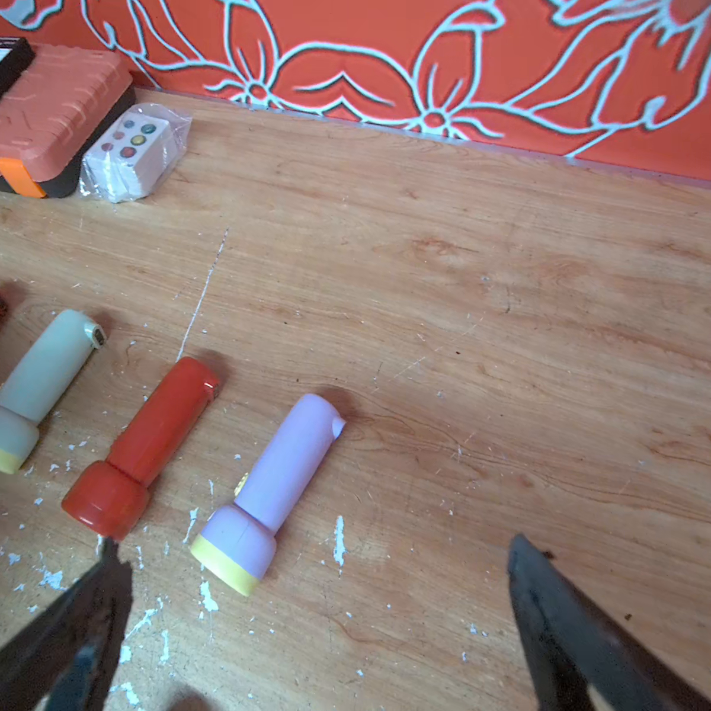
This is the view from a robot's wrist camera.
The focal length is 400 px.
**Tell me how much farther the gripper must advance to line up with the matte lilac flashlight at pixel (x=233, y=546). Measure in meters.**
The forward distance from the fingertips along the approach axis to the matte lilac flashlight at pixel (x=233, y=546) is 0.094m.

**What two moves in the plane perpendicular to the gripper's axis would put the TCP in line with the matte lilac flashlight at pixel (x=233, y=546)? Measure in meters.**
The sideways and vertical offset from the gripper's axis to the matte lilac flashlight at pixel (x=233, y=546) is 0.050m to the left and 0.111m down.

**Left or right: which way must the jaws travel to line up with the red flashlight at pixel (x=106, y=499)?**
To bring the tool in line with the red flashlight at pixel (x=106, y=499), nudge it left.

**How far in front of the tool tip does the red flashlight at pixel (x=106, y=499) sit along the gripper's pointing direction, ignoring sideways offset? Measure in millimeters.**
For the fingertips to be even with the red flashlight at pixel (x=106, y=499), the arm must advance 121mm.

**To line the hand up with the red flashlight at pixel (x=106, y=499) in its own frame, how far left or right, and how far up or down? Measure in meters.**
The in-plane displacement from the gripper axis to the red flashlight at pixel (x=106, y=499) amounts to 0.134m to the left and 0.105m down.

